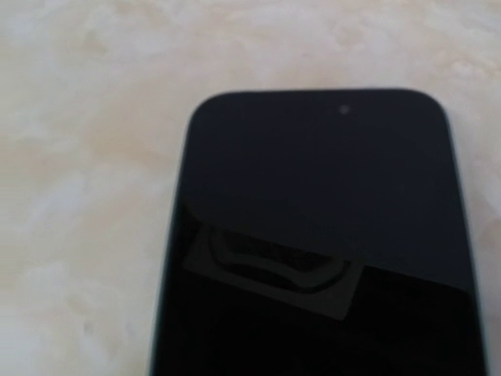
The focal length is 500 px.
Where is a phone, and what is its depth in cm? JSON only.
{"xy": [318, 280], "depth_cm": 10.8}
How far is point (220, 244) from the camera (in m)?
0.114
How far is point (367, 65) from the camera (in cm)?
16.0
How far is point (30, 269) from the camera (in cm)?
11.4
